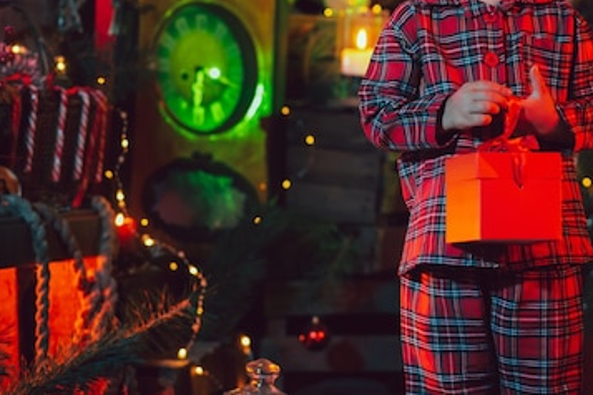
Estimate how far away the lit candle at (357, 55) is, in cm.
494.5
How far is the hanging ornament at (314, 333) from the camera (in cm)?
466.4
